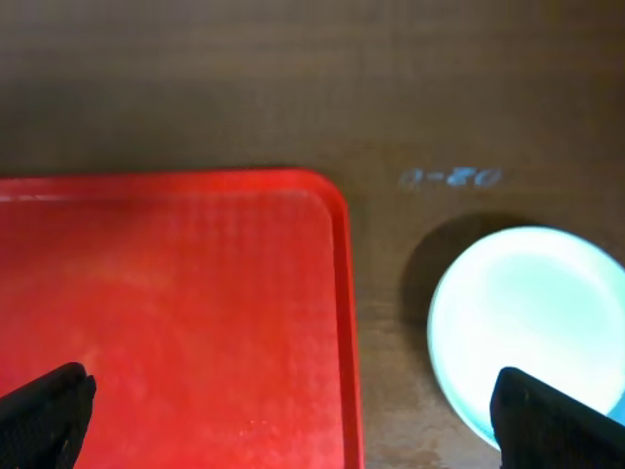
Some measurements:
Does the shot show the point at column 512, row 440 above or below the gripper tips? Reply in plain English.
The point at column 512, row 440 appears below the gripper tips in the shot.
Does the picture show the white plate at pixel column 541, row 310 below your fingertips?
No.
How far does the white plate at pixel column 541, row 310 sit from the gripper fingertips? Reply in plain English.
The white plate is 34.8 cm away.
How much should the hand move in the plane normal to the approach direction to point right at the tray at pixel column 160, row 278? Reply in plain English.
Move the gripper 11.9 cm left and 12.7 cm down.
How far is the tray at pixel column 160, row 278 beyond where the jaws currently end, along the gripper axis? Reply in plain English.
Something like 26.2 cm.
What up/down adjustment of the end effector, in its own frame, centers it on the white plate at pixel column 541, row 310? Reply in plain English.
It's 14.1 cm down.
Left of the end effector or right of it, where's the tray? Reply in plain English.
Left.
